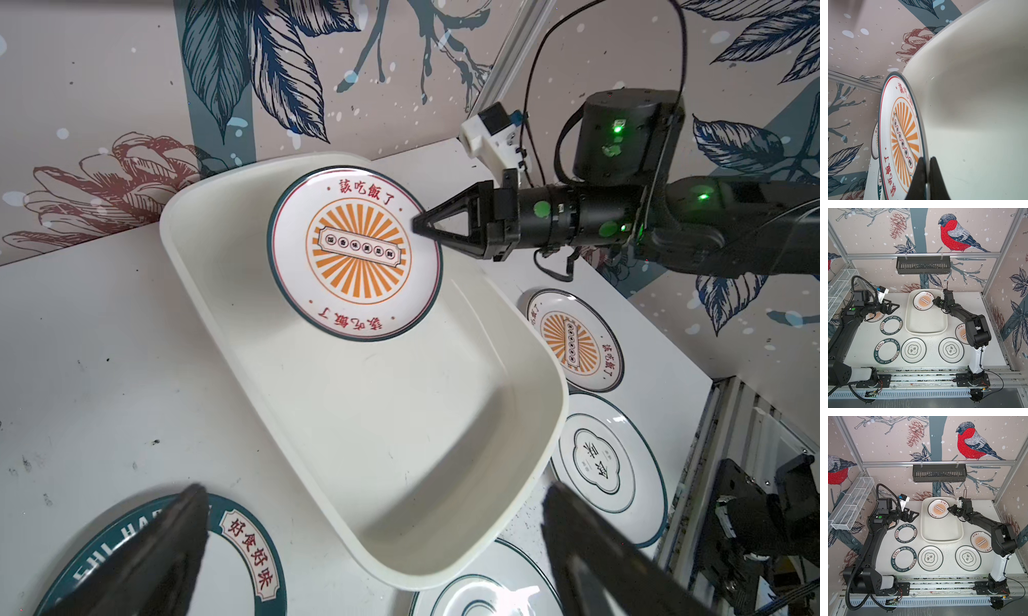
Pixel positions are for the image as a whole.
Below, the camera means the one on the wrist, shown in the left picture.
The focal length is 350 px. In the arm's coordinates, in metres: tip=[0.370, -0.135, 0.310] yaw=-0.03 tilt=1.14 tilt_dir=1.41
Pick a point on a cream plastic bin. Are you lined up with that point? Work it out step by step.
Cream plastic bin: pixel (391, 426)
Where the gripper would land if lowered vertically: (287, 561)
Error right in the image ≈ 0.105 m
Error up in the image ≈ 0.123 m
Image right, in the arm's axes = (cos(yaw), sin(yaw)) = (cos(-0.03), sin(-0.03)) = (1.000, -0.030)
Image up, in the arm's axes = (-sin(yaw), cos(yaw)) = (0.030, 1.000)
Move = error right × image right + error up × image up = 0.105 × (1.000, -0.030) + 0.123 × (0.030, 1.000) = (0.109, 0.120) m
New position = tip + move = (0.370, -0.135) + (0.109, 0.120) = (0.479, -0.015) m
Distance to move = √(0.109² + 0.120²) = 0.162 m
Lined up (within 0.02 m)? 0.162 ≥ 0.02, so no
